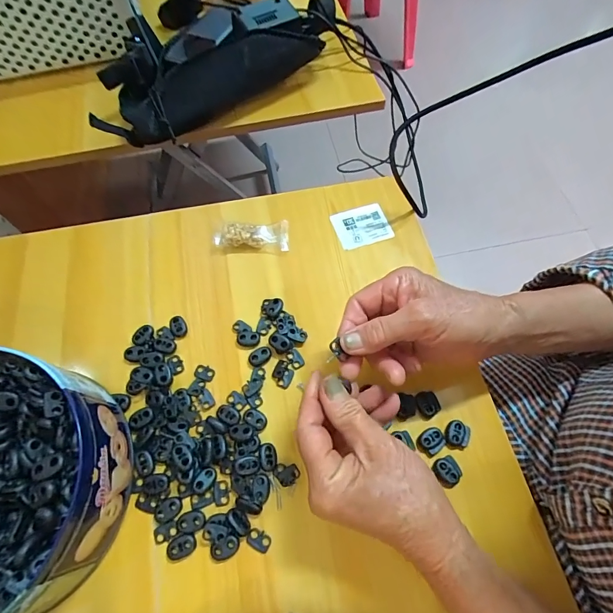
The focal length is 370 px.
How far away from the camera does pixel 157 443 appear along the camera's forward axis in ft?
1.02

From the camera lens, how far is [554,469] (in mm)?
301

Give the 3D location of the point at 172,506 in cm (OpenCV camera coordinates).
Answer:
(-10.6, 15.8, 29.4)

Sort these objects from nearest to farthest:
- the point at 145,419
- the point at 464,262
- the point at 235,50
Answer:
the point at 145,419
the point at 235,50
the point at 464,262

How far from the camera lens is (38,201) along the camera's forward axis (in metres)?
0.88

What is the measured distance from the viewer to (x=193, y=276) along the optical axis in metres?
0.39

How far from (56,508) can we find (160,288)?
0.23 metres

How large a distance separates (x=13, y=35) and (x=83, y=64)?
0.262 feet

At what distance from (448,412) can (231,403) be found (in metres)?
0.19

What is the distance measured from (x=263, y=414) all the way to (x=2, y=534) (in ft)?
0.61

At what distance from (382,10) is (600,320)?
5.269ft

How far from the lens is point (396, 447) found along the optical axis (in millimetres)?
241

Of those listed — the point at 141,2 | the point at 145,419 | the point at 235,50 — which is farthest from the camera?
the point at 141,2

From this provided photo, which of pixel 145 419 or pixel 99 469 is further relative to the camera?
pixel 145 419

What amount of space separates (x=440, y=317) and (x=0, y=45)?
646 millimetres

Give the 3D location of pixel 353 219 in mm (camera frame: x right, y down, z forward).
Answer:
(52, -97, 418)

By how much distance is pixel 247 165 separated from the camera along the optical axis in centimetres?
104.6

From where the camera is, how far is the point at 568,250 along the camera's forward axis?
1.70 meters

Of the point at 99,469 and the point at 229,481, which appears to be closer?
the point at 99,469

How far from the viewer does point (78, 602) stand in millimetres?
276

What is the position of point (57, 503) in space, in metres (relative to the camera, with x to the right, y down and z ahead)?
(-0.159, 0.126, 0.239)

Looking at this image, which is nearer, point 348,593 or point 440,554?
point 440,554

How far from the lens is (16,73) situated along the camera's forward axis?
1.729ft
